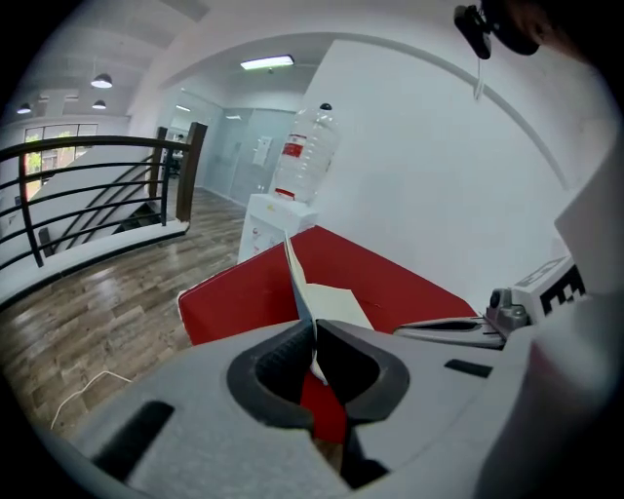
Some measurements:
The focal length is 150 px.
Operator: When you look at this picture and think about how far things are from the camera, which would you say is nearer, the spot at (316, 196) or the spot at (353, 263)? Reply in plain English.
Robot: From the camera's viewpoint, the closer of the spot at (316, 196) and the spot at (353, 263) is the spot at (353, 263).
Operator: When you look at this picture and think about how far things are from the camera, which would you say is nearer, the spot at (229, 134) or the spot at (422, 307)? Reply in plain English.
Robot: From the camera's viewpoint, the closer of the spot at (229, 134) and the spot at (422, 307) is the spot at (422, 307).
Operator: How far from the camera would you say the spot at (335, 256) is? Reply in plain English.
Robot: The spot at (335, 256) sits 57.7 cm from the camera.
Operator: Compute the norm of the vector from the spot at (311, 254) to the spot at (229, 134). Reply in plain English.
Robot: The 3D distance between the spot at (311, 254) and the spot at (229, 134) comes to 452.7 cm.
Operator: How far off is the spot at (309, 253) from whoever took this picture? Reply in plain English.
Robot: Measured from the camera, the spot at (309, 253) is 51.1 cm away.
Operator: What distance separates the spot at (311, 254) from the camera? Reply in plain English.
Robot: From the lens, the spot at (311, 254) is about 51.2 cm away.
